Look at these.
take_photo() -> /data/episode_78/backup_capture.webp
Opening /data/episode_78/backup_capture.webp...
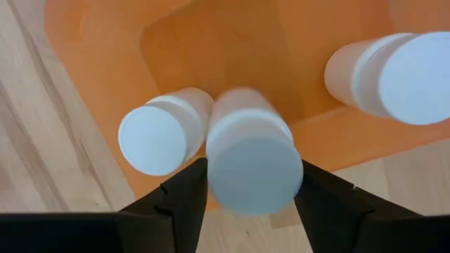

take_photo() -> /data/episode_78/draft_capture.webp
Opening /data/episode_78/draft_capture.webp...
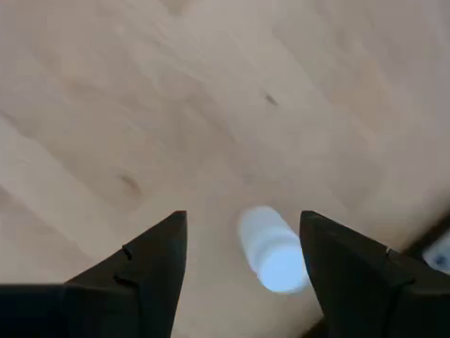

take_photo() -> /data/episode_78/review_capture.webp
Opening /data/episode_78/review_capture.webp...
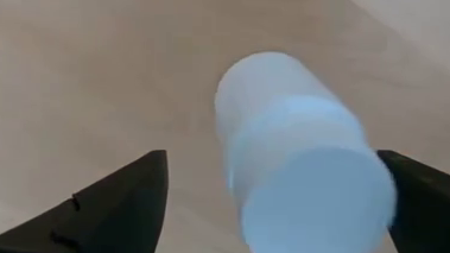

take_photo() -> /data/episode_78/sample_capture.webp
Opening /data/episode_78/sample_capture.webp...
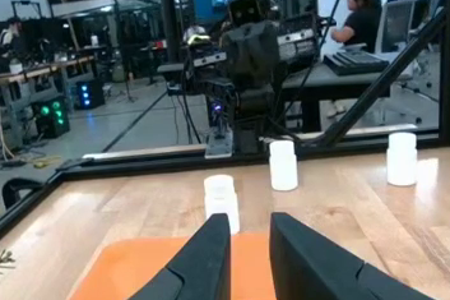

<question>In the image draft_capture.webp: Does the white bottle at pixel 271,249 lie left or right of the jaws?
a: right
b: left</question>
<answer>a</answer>
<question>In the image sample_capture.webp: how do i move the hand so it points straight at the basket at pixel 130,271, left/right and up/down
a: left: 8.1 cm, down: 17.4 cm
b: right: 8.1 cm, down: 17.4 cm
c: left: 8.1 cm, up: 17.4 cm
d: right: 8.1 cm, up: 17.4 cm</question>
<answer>a</answer>
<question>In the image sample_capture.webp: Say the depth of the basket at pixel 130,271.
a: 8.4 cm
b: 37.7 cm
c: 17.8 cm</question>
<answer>b</answer>
